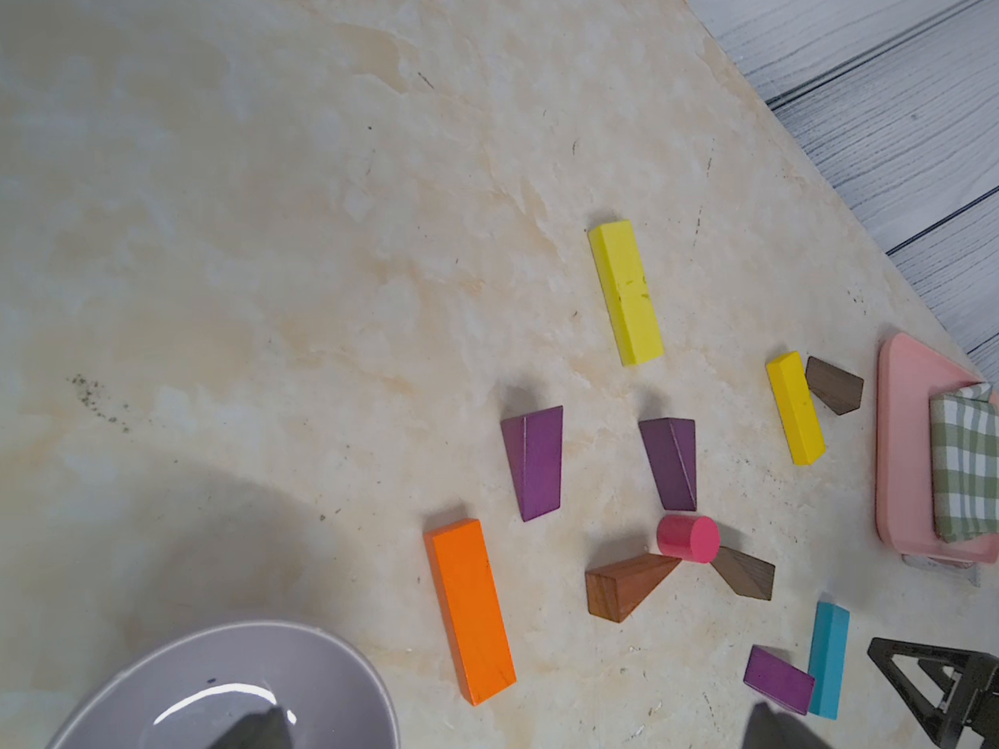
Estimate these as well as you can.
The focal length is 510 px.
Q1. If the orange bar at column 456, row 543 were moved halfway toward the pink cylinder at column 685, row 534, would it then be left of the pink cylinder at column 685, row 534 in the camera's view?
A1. yes

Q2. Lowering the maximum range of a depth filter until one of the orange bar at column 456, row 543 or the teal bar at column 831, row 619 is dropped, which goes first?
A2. the teal bar

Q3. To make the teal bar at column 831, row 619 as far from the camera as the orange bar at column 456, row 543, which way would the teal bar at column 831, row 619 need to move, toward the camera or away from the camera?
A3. toward the camera

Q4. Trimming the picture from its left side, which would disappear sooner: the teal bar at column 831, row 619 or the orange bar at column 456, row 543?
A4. the orange bar

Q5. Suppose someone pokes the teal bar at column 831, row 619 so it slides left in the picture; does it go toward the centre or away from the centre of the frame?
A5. toward the centre

